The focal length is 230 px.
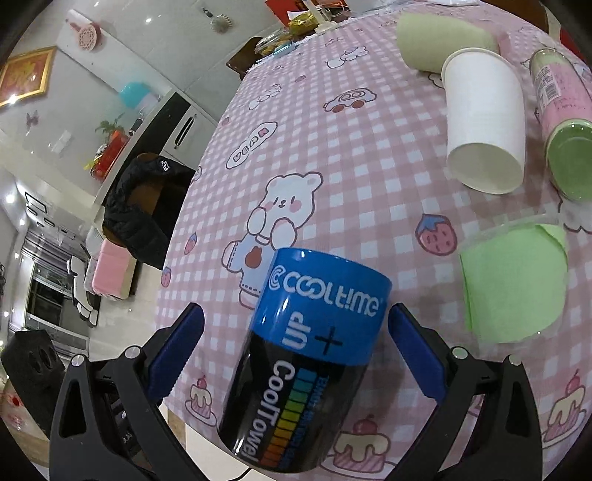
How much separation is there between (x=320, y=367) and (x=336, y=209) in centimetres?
12.6

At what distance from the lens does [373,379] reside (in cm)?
11.1

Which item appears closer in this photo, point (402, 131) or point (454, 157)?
point (454, 157)

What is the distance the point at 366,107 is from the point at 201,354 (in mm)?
307

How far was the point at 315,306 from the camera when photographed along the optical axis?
0.271ft

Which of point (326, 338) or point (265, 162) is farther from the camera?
point (265, 162)

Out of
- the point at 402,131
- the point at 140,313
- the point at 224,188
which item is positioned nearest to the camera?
the point at 402,131

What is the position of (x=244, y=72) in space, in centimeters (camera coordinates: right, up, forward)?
(-16.4, 54.8, 58.0)

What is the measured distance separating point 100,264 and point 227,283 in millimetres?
2574

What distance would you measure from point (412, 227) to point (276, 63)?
1.917ft

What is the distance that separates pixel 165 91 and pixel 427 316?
5.362 ft

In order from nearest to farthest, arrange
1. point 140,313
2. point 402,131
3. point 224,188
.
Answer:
point 402,131, point 224,188, point 140,313

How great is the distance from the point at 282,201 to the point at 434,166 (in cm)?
13.9

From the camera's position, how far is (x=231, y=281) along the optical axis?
0.209 meters

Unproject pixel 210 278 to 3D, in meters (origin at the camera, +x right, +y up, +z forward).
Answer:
(-0.089, -0.039, 0.230)

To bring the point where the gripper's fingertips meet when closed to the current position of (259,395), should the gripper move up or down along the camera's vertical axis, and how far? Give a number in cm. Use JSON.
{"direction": "down", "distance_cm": 2.5}

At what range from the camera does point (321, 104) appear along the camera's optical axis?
0.255 m

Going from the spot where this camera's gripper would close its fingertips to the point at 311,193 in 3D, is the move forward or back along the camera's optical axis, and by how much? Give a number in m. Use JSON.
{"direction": "forward", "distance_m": 0.069}

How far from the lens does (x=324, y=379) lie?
7.6 cm

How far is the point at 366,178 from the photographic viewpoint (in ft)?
0.564

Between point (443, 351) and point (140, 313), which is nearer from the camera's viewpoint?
point (443, 351)

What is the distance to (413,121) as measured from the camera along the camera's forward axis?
0.167m

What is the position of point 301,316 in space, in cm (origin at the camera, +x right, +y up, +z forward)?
(0.2, -2.8, 8.2)

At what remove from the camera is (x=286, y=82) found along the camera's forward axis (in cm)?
35.5

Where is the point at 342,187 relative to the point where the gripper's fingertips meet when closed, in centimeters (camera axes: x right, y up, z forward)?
(3.8, 8.1, 5.3)

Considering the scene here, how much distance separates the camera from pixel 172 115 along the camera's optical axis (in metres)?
1.055

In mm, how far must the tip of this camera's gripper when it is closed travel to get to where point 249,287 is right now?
75
